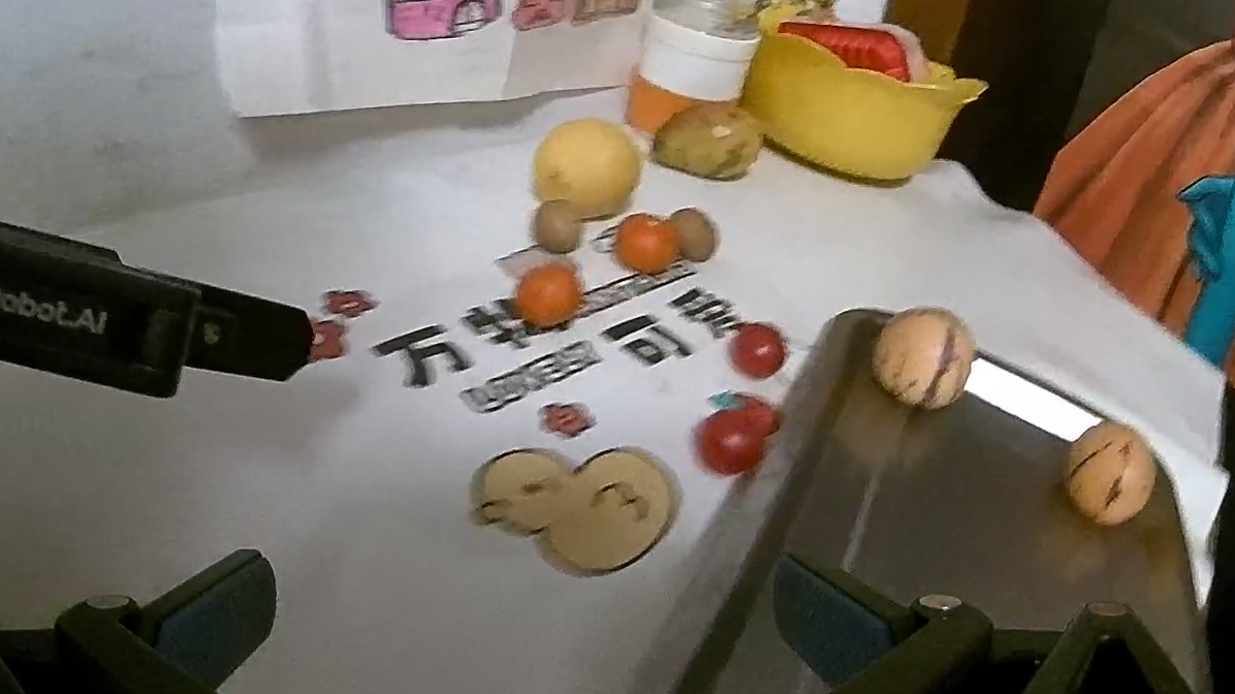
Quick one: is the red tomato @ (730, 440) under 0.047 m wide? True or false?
true

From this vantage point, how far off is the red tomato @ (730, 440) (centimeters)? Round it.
27 cm

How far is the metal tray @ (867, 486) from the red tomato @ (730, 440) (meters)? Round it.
0.06 m

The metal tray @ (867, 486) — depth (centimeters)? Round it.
28 cm

